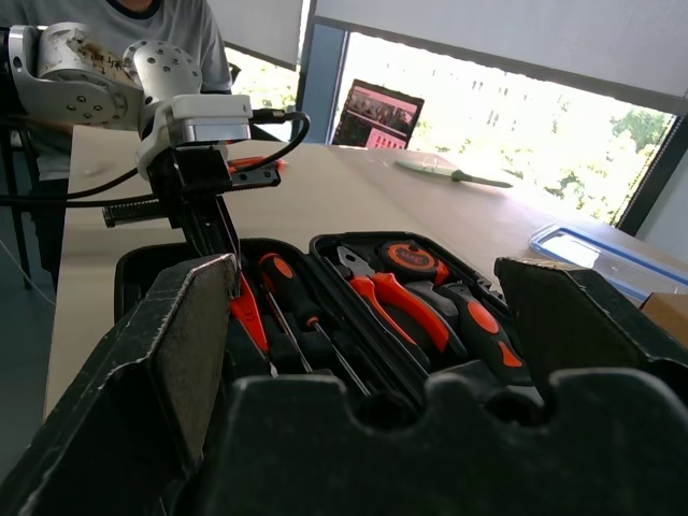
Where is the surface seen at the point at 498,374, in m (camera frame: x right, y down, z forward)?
(0.105, 0.078, 0.277)

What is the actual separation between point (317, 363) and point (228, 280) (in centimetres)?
17.9

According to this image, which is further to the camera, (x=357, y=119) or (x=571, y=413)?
(x=357, y=119)

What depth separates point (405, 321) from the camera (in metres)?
0.32

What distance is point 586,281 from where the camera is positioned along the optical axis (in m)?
0.07

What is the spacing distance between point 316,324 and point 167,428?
0.778 feet

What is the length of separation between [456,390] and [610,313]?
3.1 centimetres

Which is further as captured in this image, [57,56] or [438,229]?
[438,229]

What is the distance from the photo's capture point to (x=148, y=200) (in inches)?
12.43

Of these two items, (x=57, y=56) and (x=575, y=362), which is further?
(x=57, y=56)

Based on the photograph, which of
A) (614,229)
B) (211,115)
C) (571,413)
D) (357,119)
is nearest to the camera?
(571,413)

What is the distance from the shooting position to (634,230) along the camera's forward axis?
112.8 centimetres

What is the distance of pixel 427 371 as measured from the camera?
27.3 cm

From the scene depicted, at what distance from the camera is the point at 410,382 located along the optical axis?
0.26 m

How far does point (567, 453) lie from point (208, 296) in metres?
0.06

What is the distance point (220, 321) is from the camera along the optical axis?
0.09 m

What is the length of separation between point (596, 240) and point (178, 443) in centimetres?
71.5

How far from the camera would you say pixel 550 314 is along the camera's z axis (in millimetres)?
79

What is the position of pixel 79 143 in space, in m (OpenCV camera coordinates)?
(-0.346, -0.151, 0.563)

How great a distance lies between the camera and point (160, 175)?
28.2 cm

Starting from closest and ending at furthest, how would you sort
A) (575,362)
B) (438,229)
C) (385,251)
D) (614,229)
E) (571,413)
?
(571,413) → (575,362) → (385,251) → (438,229) → (614,229)

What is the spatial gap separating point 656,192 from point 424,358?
1.12 m

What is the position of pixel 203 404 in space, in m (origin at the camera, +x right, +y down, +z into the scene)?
(-0.023, 0.026, 0.073)
